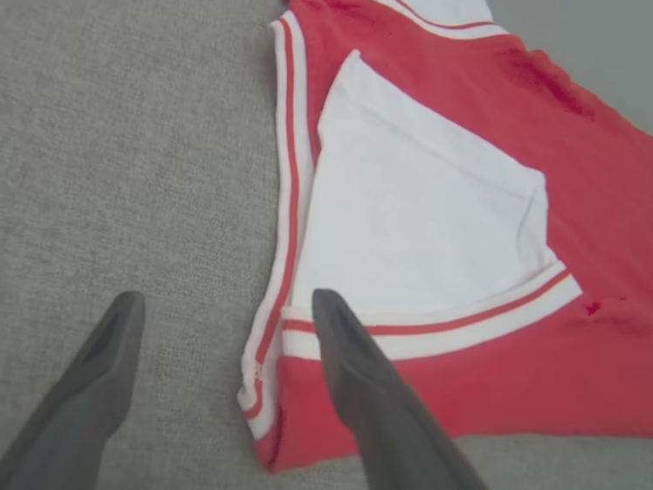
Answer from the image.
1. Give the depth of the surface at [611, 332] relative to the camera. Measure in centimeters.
25 centimeters or so.
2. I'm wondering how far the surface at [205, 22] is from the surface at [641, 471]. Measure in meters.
approx 0.32 meters
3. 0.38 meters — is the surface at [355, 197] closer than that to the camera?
Yes
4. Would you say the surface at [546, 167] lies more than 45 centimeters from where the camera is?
No
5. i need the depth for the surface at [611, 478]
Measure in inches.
Depth: 9 inches.
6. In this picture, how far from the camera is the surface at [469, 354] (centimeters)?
18 centimeters or so.
